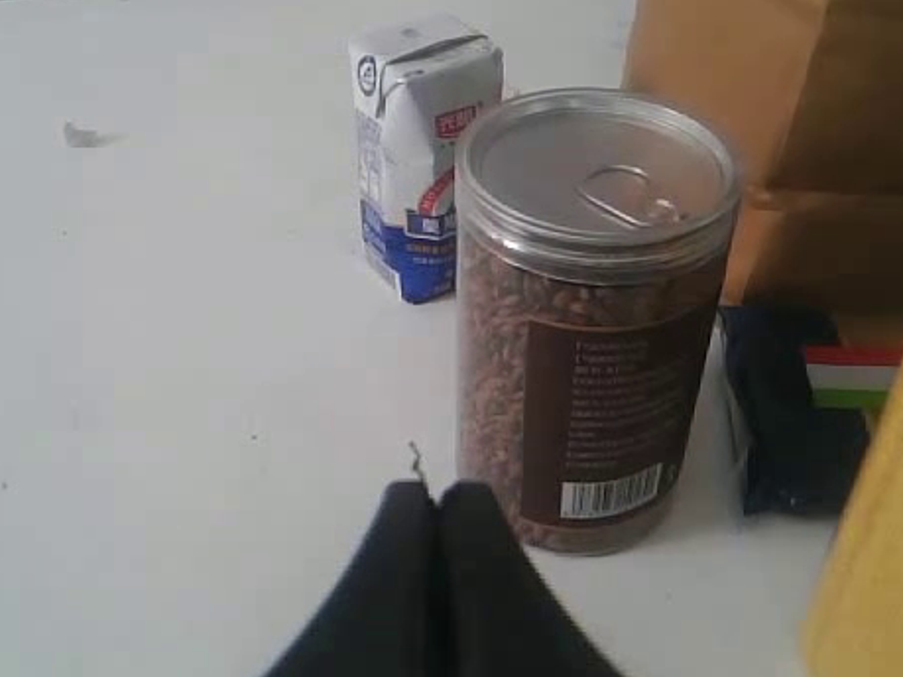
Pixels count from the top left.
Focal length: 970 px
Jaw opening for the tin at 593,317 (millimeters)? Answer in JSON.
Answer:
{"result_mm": 68}
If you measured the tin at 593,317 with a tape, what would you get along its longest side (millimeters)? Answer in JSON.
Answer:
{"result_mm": 139}
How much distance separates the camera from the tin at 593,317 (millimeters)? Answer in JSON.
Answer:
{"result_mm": 239}
